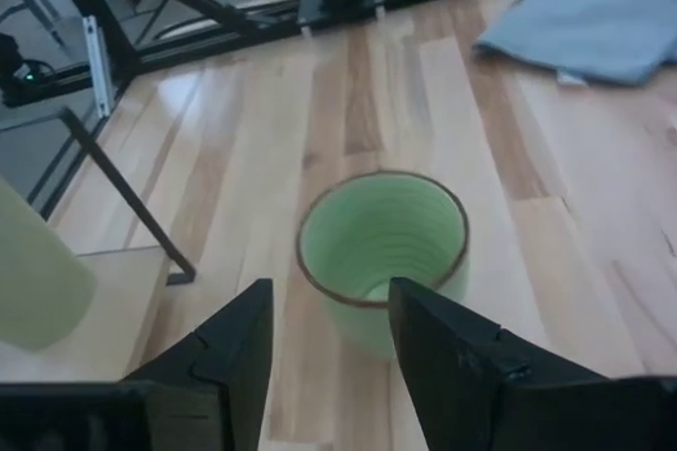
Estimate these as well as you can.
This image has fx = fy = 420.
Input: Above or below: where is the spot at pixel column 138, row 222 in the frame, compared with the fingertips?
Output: above
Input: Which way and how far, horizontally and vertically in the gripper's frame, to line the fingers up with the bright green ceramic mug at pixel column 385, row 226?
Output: right 4.9 centimetres, down 4.1 centimetres
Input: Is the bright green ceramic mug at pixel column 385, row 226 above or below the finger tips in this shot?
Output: above
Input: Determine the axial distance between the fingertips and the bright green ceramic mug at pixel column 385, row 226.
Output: about 15.1 centimetres
